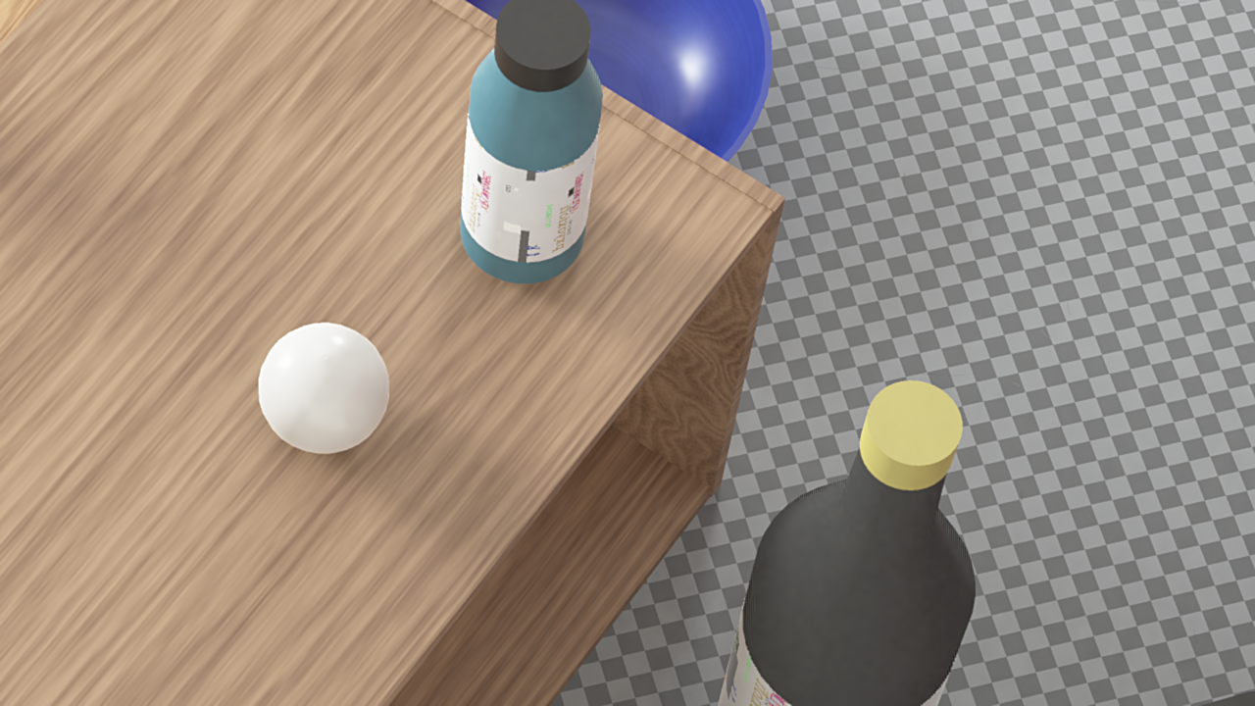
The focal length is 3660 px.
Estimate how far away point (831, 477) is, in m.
1.473
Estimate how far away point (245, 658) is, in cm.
117.5
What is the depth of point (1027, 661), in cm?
144.0
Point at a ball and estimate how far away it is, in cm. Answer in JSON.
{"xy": [324, 388], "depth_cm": 117.8}
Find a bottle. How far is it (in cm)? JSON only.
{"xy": [531, 143], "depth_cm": 117.3}
